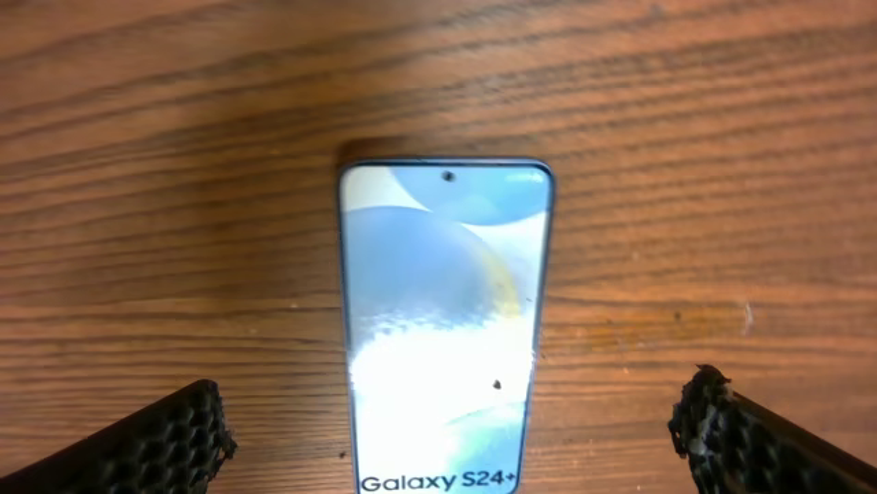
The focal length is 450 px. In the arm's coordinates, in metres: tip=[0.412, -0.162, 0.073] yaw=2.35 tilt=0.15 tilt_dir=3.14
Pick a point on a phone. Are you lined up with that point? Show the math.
Phone: at (446, 217)
Going straight down, the gripper lands at: (416, 275)
Error right in the picture ≈ 0.011 m
Error up in the picture ≈ 0.021 m
Picture right, in the arm's axes = (cos(yaw), sin(yaw)) = (cos(2.35), sin(2.35)) = (-0.703, 0.711)
Picture up, in the arm's axes = (-sin(yaw), cos(yaw)) = (-0.711, -0.703)
Move = error right · picture right + error up · picture up = 0.011 · (-0.703, 0.711) + 0.021 · (-0.711, -0.703) = (-0.023, -0.007) m
New position = tip + move = (0.412, -0.162) + (-0.023, -0.007) = (0.389, -0.169) m
Length of the move = √((-0.023)² + (-0.007)²) = 0.024 m
Lined up (within 0.02 m)? 0.024 ≥ 0.02, so no
